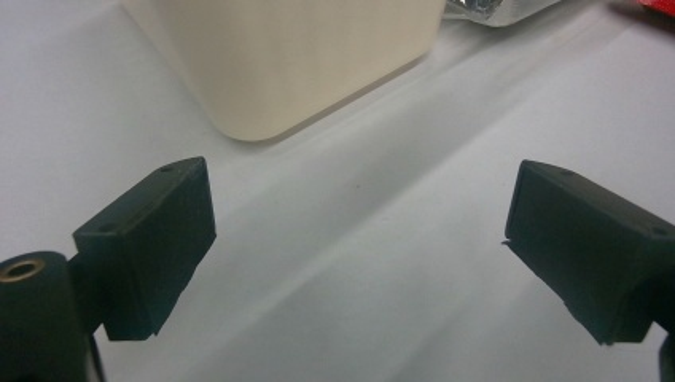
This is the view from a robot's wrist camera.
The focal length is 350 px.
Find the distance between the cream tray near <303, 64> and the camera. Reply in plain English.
135 millimeters, roughly.
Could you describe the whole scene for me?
Two dark gripper fingers reach in from the left and right over a pale, mostly bare surface. A smooth cream object with a rounded corner sits at the top, with something shiny and silvery beside it and a bit of red in the top right corner. Soft shadows stretch diagonally across the surface.
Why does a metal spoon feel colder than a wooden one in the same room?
Metal conducts heat away from your hand faster than wood does.
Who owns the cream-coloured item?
The photo can't tell me that.
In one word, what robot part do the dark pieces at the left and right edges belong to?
Gripper
